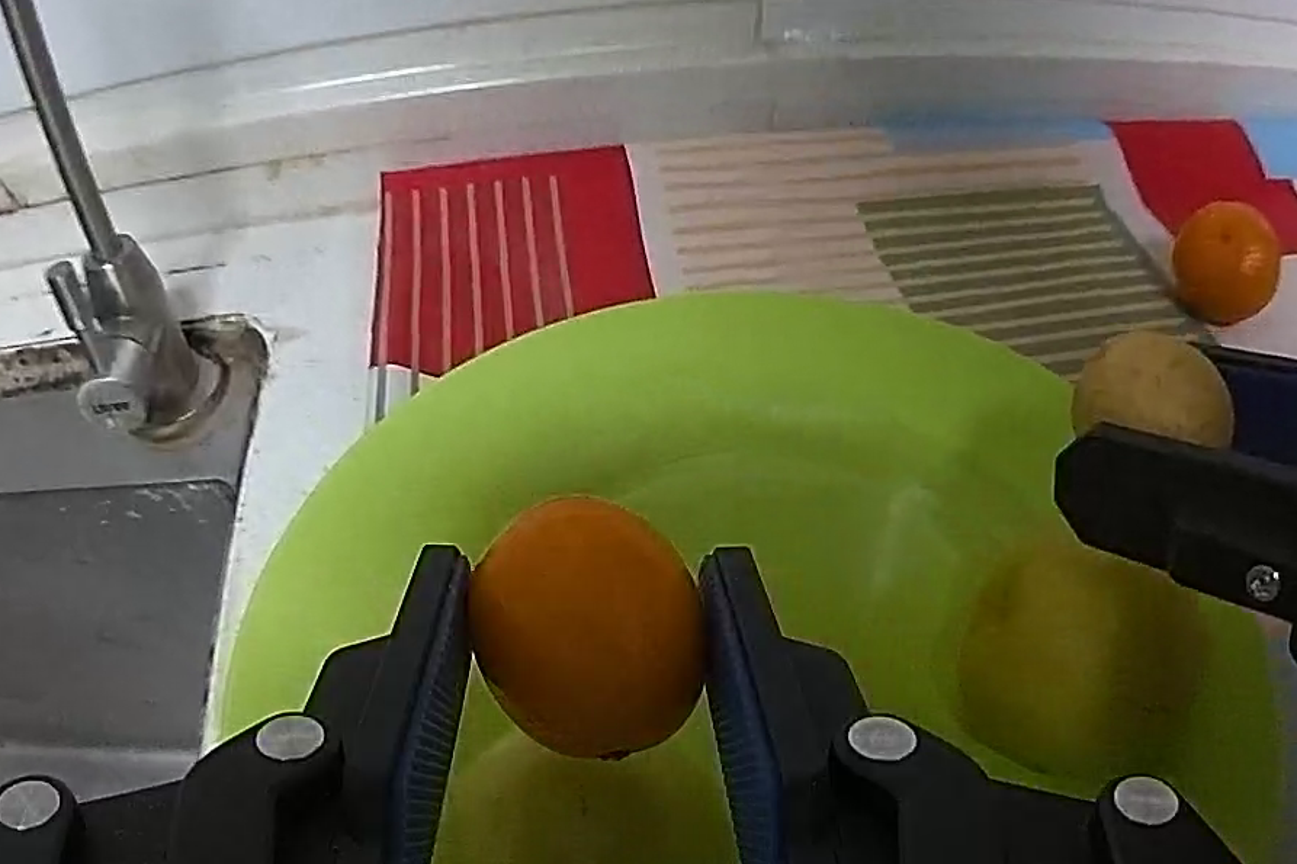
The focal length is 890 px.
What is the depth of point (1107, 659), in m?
0.125
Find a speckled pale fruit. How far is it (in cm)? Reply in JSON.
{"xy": [1155, 384], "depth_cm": 10.9}
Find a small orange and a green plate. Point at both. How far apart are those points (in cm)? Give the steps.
Small orange: pixel (581, 606), depth ≈ 10.3 cm
Green plate: pixel (880, 449), depth ≈ 21.1 cm
Difference across the image ≈ 7.4 cm
Depth difference = 21.1 - 10.3 = 10.8 cm
Total distance = √(difference across the image² + depth difference²) = √(7.4² + 10.8²) = 13.1 cm
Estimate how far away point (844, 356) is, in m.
0.226
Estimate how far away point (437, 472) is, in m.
0.206
